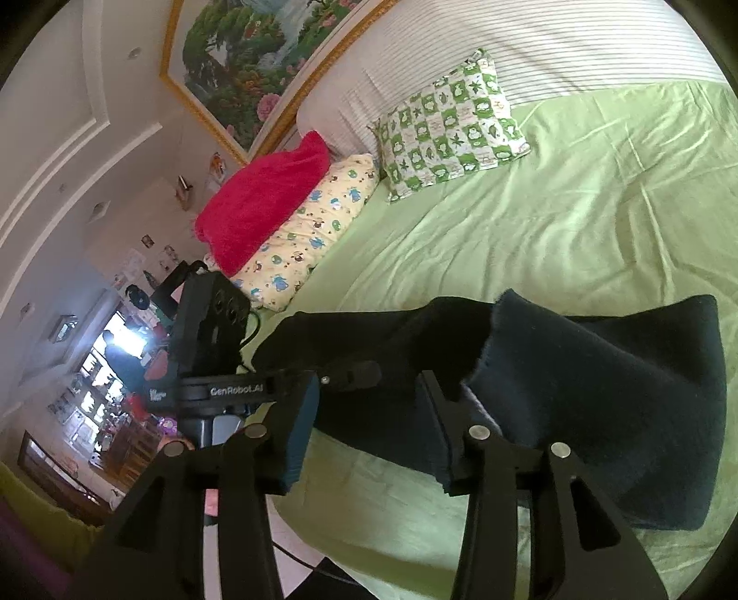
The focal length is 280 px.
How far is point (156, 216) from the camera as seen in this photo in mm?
2180

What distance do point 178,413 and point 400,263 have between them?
0.350 metres

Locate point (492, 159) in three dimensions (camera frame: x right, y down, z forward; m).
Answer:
(0.222, -0.254, 0.418)

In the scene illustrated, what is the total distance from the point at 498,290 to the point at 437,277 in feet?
0.304

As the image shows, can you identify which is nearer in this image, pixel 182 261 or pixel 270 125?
pixel 270 125

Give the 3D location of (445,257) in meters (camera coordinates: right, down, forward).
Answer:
(0.102, -0.058, 0.353)

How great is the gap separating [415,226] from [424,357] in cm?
28.0

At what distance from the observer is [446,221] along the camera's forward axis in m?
0.411

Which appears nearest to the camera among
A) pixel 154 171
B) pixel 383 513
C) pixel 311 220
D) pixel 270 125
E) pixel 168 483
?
pixel 168 483

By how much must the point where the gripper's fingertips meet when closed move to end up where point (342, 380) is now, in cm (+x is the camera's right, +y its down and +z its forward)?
(-1.8, 1.8, 6.5)

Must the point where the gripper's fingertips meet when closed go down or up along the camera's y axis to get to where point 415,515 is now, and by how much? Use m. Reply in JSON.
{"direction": "down", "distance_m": 0.112}

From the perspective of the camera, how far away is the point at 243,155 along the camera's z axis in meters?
1.311

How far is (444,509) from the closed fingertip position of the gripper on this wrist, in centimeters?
11.5

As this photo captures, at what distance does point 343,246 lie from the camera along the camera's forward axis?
0.632 m

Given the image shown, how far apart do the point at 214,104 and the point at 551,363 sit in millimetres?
1705

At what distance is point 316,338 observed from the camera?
35.0 centimetres

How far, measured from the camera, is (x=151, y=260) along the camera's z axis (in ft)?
7.212

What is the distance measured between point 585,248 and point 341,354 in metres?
0.280

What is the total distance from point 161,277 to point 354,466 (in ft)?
9.609

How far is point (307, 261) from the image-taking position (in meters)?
0.633

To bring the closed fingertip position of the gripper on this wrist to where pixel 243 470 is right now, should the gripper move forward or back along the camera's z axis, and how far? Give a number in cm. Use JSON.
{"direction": "back", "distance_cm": 6.9}

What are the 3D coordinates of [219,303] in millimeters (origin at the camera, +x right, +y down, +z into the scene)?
(-118, 0, 205)

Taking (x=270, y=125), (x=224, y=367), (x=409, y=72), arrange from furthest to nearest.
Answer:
(x=270, y=125)
(x=409, y=72)
(x=224, y=367)

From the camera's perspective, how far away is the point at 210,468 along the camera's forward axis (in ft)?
0.208

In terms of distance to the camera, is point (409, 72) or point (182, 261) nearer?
point (409, 72)

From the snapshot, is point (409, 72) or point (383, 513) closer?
point (383, 513)

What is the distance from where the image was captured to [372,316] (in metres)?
0.320
